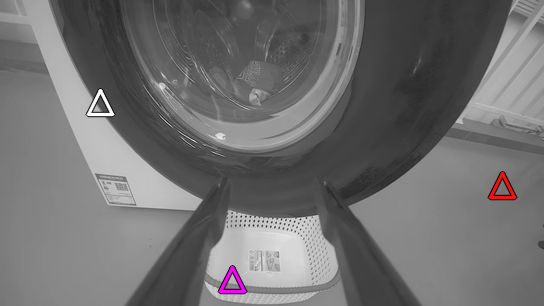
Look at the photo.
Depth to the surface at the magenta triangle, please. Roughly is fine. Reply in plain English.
Its depth is about 48 centimeters.
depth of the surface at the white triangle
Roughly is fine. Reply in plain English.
33 centimeters.
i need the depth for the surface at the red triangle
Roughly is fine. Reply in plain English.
Looks like 109 centimeters.
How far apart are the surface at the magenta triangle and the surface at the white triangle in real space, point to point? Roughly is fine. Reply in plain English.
44 centimeters or so.
